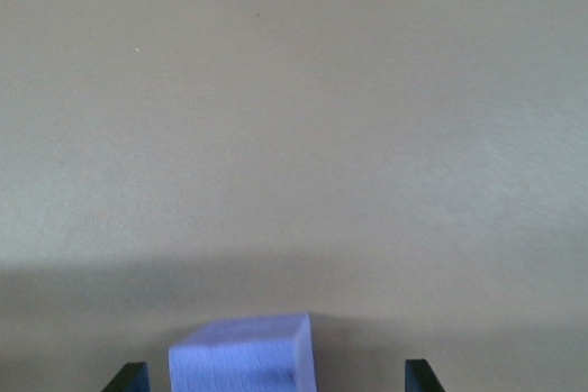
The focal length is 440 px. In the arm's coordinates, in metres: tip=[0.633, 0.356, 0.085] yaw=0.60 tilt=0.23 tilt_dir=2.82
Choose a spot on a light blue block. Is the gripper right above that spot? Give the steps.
Light blue block: at (243, 372)
Spot straight below the gripper: (289, 351)
Gap right in the image ≈ -0.021 m
Gap up in the image ≈ -0.009 m
Image right, in the arm's axes = (cos(yaw), sin(yaw)) = (cos(0.60), sin(0.60)) = (0.825, 0.565)
Image up, in the arm's axes = (-sin(yaw), cos(yaw)) = (-0.565, 0.825)
Move = gap right * image right + gap up * image up = -0.021 * (0.825, 0.565) + (-0.009) * (-0.565, 0.825) = (-0.012, -0.019) m
New position = tip + move = (0.633, 0.356) + (-0.012, -0.019) = (0.621, 0.337) m
Distance to move = sqrt((-0.012)^2 + (-0.019)^2) = 0.022 m
Lined up (within 0.02 m)? 0.022 >= 0.02, so no
